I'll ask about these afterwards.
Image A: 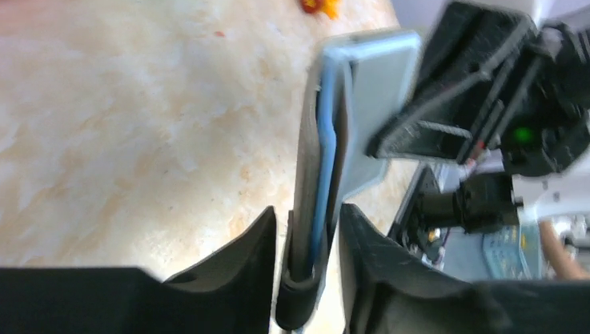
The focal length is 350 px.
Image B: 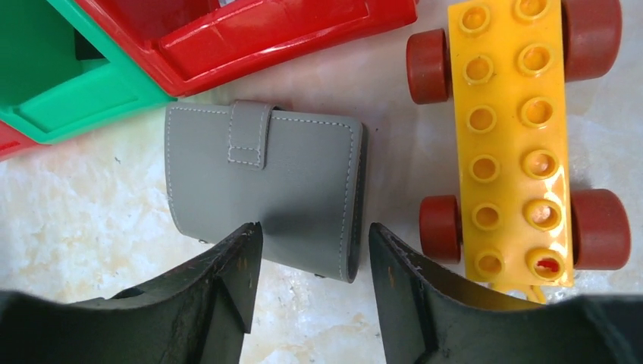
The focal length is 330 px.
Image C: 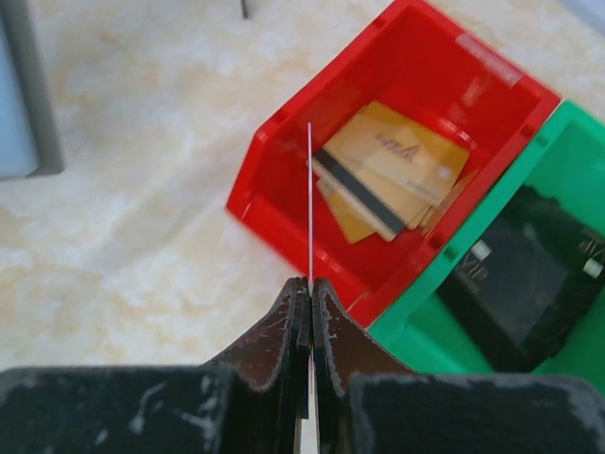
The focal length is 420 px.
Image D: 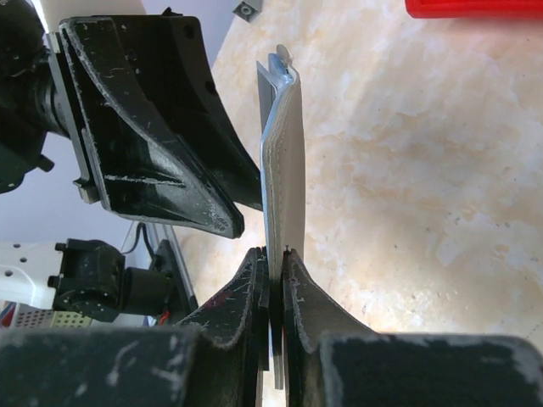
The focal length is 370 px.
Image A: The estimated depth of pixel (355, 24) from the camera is 20.4 inches.
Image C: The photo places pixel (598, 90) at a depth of 13.1 inches.
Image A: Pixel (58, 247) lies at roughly 7.7 inches from the camera.
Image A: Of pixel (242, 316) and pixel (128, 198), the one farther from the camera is pixel (128, 198).
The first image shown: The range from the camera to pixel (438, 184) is 25.3 inches.
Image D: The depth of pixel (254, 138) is 17.8 inches.
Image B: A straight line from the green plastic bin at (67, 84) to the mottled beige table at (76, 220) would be 5.3 inches long.
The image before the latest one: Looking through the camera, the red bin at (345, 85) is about 10.6 inches away.
